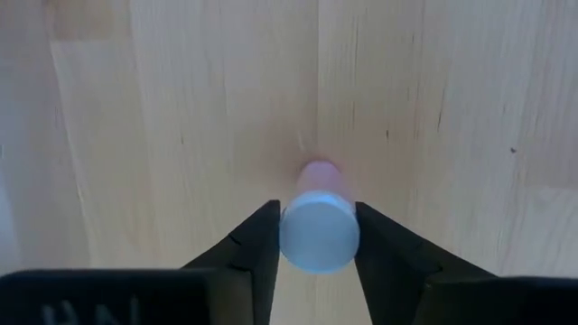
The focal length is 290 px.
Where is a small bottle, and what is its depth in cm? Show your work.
Location: (318, 225)
Edges: (281, 217), (356, 217)
Apparent size = 356 - 281 = 75 px
Physical size ≈ 2.3 cm
Depth = focal length * physical size / apparent size = 290 * 2.3 / 75 = 8.9 cm
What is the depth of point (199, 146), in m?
0.154
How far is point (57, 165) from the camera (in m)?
0.167
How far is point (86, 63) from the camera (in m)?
0.150
